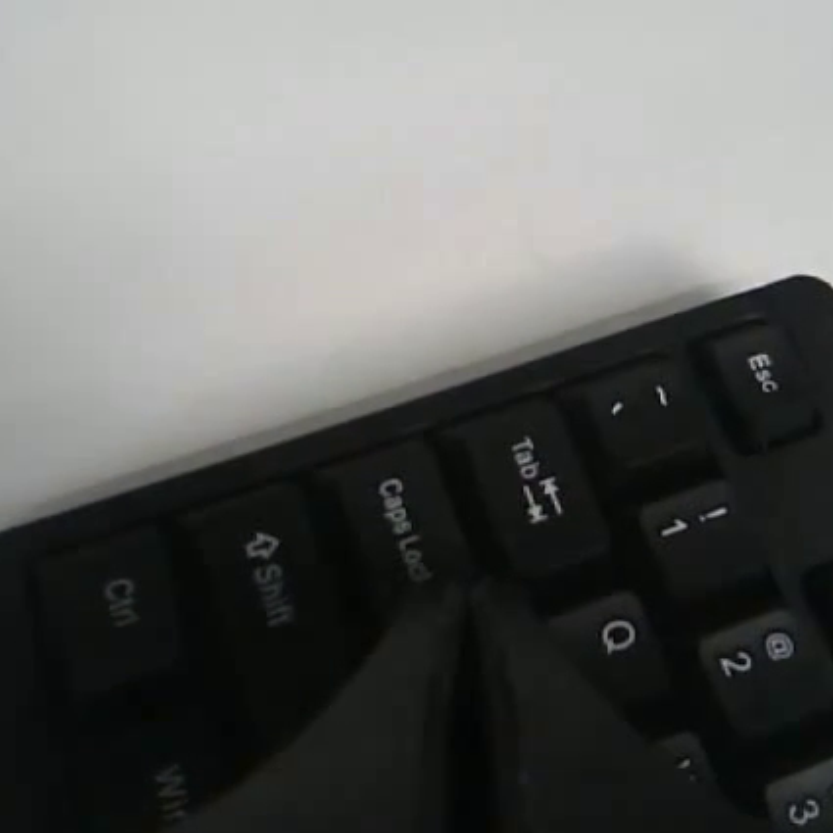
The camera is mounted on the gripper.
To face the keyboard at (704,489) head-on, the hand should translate 3.4cm right and 1.9cm up.
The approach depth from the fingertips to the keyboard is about 2.2cm.
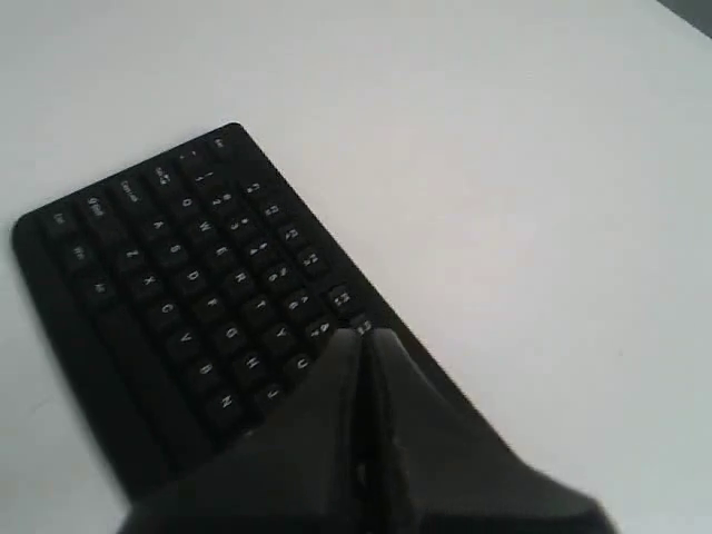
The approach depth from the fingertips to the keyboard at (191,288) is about 14.8cm.
